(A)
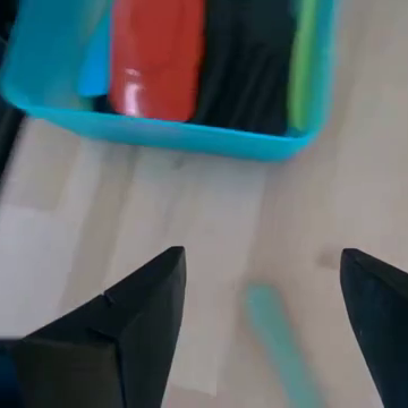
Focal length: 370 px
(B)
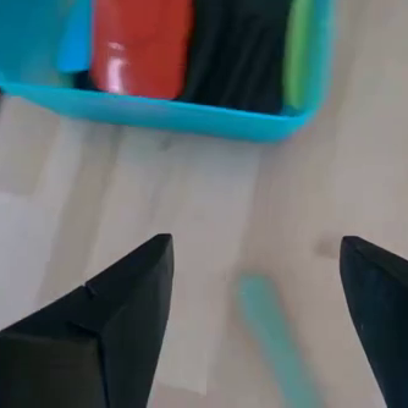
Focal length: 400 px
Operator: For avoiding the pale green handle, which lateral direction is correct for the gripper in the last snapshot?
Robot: left
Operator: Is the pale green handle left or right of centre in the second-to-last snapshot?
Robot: right
